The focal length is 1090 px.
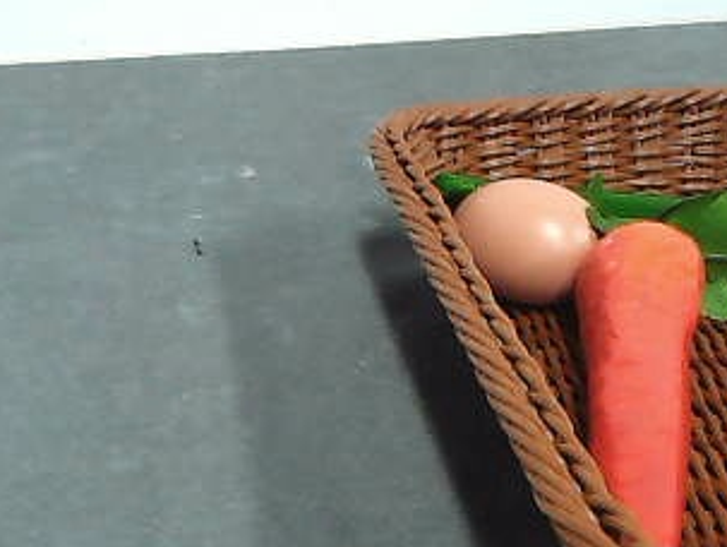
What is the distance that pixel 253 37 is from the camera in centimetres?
72.7

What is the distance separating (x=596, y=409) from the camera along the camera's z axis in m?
0.30

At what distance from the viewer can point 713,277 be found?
1.280 feet

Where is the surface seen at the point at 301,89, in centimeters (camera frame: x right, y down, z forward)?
(-3.8, -11.0, 66.7)

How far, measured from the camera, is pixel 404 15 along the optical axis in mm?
741

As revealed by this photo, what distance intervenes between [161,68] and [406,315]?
13.57 inches

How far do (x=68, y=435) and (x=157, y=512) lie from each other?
0.05 meters

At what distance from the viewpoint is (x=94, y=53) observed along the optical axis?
28.01 inches

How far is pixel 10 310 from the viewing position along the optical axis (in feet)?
1.40

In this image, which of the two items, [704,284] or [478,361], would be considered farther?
[704,284]

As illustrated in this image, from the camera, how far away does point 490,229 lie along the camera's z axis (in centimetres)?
38.8

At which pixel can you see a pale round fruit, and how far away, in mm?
(526,238), 383 mm

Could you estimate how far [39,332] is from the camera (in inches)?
16.22

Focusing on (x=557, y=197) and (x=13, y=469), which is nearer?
(x=13, y=469)

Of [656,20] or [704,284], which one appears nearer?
[704,284]

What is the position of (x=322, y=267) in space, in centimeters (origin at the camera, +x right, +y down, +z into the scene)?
(-1.7, -0.3, 46.1)

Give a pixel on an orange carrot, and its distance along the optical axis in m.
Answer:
(644, 363), 0.315 m

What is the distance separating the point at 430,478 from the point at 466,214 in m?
0.11

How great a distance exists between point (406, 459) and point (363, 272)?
128 mm
